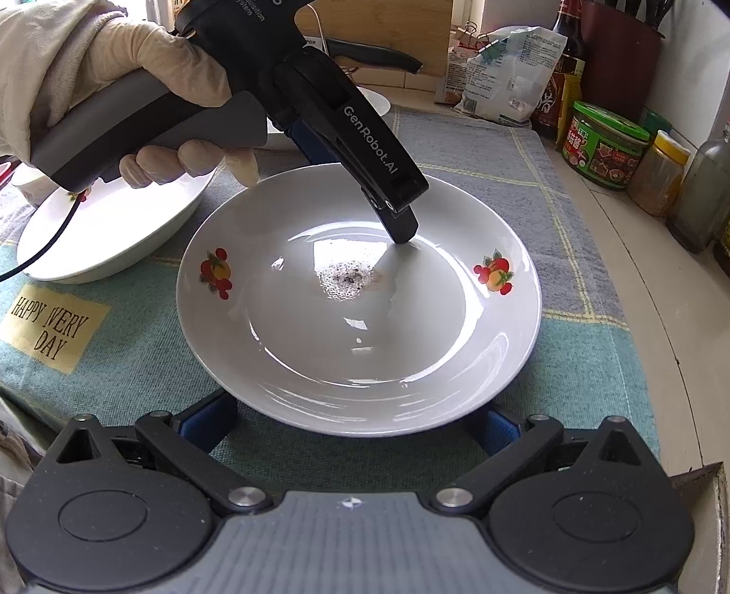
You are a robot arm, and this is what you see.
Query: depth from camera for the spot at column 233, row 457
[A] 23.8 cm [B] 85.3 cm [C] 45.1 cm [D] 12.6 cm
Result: D
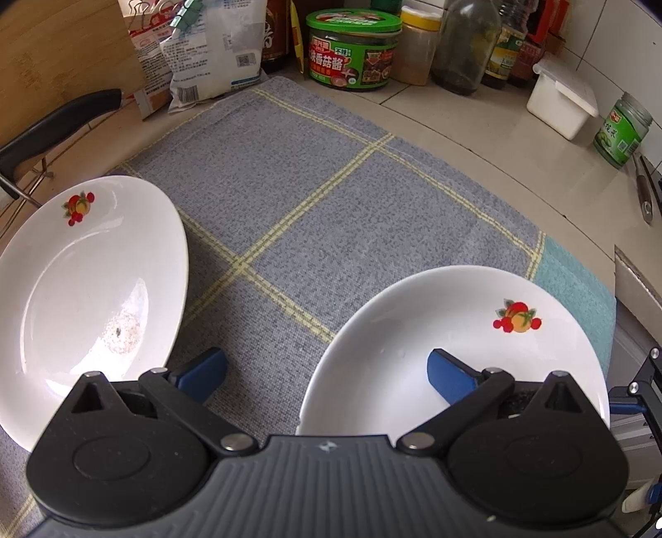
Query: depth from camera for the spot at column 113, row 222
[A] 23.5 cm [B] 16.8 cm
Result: B
